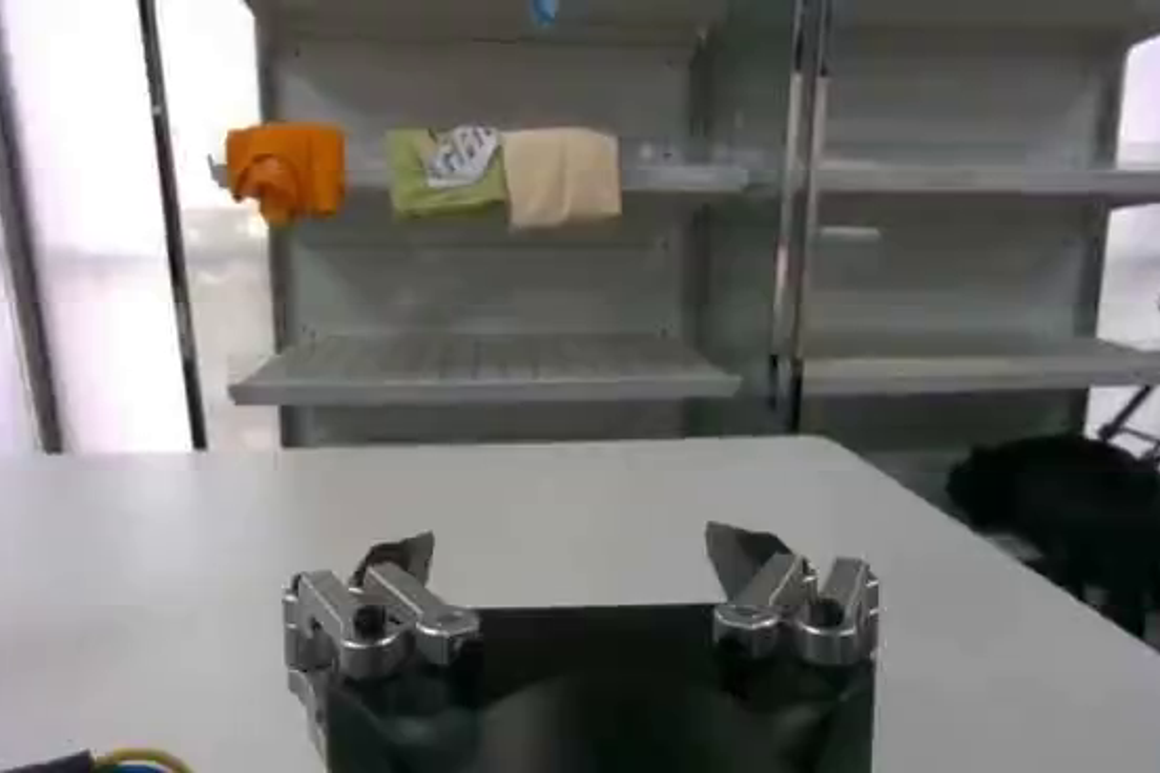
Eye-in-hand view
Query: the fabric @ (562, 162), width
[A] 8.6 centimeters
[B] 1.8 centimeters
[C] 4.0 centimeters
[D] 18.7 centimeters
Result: D
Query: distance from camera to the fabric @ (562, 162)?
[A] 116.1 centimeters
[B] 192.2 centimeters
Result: A
